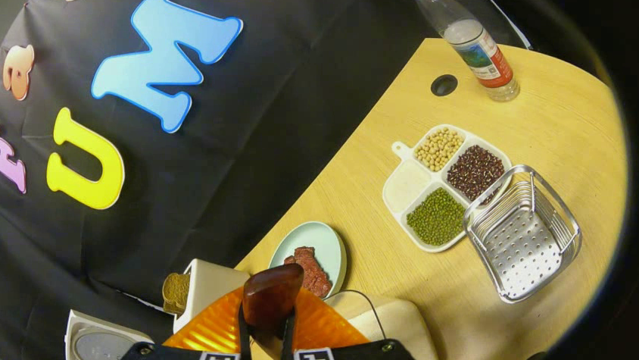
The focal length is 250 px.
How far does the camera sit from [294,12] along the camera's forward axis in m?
0.45

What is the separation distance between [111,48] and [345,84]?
2.028 feet

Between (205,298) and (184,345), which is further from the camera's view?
(205,298)

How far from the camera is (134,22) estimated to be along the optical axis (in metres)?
0.35

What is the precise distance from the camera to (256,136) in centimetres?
57.7

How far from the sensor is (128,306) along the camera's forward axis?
661 millimetres

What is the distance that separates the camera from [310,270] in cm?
38.5

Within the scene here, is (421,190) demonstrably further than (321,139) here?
No

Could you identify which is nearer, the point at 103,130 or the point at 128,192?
the point at 103,130

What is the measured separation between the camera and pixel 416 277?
0.26 meters

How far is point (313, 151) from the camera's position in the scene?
62.9cm

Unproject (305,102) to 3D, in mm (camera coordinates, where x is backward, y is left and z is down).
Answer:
(-564, 27, -211)

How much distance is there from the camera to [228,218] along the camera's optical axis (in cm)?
66.5

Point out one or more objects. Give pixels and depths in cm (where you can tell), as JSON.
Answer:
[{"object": "metal drainer basket", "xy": [524, 235]}, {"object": "clear bottle", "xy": [462, 39]}, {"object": "wooden spoon", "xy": [271, 295], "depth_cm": 8.7}, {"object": "pale green plate", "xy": [316, 242], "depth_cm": 43.7}, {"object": "wooden table", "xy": [549, 125]}]

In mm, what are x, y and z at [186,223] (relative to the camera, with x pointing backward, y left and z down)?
(-638, 391, 152)

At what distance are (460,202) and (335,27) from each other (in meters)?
0.51

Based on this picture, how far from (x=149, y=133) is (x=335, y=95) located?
48.4 cm

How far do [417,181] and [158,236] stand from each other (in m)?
0.74
